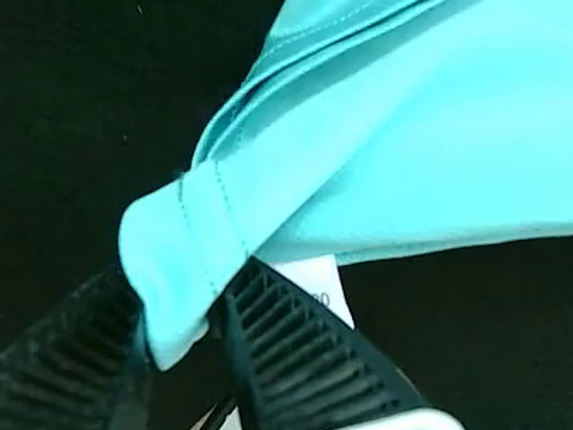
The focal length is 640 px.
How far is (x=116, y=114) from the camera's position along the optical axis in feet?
0.693

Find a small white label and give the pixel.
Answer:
(320, 291)

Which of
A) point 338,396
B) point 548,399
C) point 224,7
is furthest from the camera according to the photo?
point 548,399

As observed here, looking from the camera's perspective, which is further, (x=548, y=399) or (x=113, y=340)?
(x=548, y=399)

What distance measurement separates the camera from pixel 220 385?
263 millimetres

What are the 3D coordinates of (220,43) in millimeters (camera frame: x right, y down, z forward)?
(-21, -54, 198)

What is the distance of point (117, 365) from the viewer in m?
0.095

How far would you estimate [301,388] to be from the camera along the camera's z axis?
93mm

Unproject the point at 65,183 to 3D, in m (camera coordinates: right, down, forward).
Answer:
(-0.079, -0.011, 0.225)

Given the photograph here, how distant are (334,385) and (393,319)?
0.538 ft

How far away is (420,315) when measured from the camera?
252mm

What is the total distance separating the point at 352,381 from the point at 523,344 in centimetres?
18.8

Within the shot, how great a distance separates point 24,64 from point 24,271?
80 millimetres

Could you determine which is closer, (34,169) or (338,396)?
(338,396)

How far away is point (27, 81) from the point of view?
8.15 inches

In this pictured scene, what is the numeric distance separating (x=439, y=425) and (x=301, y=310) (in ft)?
0.101

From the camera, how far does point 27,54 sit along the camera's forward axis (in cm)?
20.2

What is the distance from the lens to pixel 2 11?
0.641 feet
